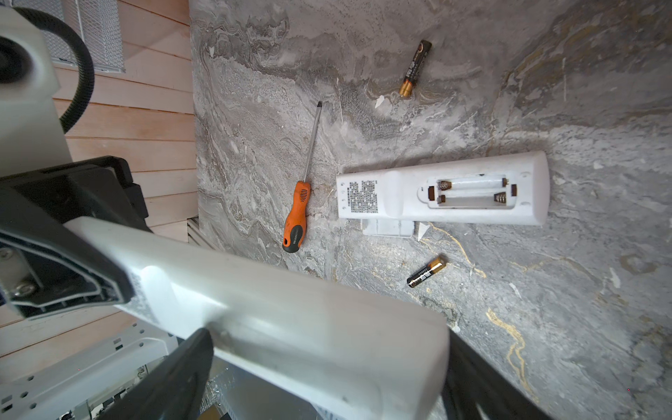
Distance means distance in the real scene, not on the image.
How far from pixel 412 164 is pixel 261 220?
11.32 inches

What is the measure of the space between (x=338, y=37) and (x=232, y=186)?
1.068 ft

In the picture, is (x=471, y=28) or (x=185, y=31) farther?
(x=185, y=31)

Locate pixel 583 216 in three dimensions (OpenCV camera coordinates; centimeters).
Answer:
(18.1, 0.7, 16.1)

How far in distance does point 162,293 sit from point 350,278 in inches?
9.52

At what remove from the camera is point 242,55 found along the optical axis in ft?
1.28

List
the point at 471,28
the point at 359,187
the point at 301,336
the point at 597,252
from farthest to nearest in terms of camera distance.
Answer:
the point at 359,187 > the point at 471,28 > the point at 597,252 > the point at 301,336

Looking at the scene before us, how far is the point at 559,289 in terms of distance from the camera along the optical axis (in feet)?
0.57

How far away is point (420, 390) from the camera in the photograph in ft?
0.20

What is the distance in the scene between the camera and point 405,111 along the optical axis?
0.753 ft

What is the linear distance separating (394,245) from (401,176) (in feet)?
0.25

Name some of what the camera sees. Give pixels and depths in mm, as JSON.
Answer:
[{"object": "opened remote", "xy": [441, 189], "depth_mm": 203}]

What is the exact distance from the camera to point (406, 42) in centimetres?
21.9

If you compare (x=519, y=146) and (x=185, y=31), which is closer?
(x=519, y=146)

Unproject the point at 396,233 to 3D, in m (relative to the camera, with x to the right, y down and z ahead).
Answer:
(0.081, 0.028, 0.252)

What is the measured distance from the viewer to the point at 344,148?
0.28 meters

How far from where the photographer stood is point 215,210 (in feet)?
1.81

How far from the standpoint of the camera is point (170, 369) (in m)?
0.07
